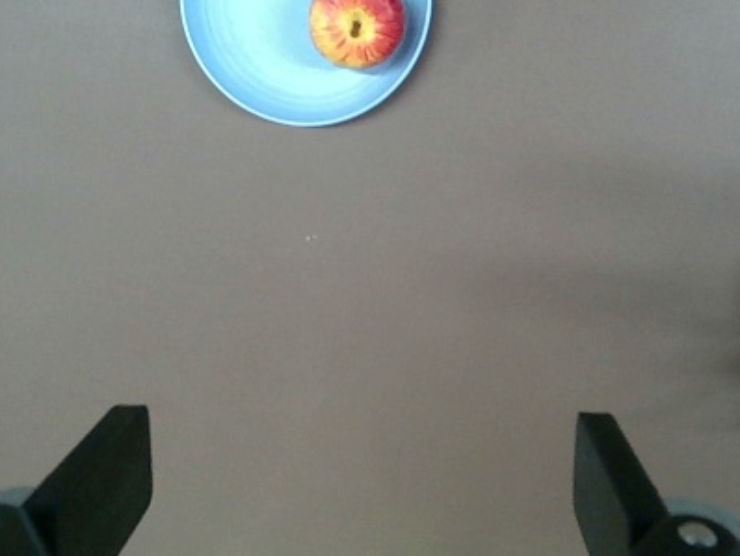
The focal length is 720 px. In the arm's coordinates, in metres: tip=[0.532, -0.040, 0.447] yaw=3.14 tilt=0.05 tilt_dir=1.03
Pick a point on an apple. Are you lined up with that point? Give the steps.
Apple: at (359, 19)
Going straight down, the gripper lands at: (410, 186)
Error right in the picture ≈ -0.033 m
Error up in the picture ≈ 0.133 m
Picture right, in the arm's axes = (cos(yaw), sin(yaw)) = (cos(3.14), sin(3.14)) = (-1.000, 0.002)
Picture up, in the arm's axes = (-sin(yaw), cos(yaw)) = (-0.002, -1.000)
Move = error right × picture right + error up × picture up = -0.033 × (-1.000, 0.002) + 0.133 × (-0.002, -1.000) = (0.033, -0.133) m
Goal = tip + move = (0.532, -0.040) + (0.033, -0.133) = (0.565, -0.173) m
Length of the move = √(0.033² + (-0.133)²) = 0.137 m
Lined up (within 0.02 m)? 0.137 ≥ 0.02, so no
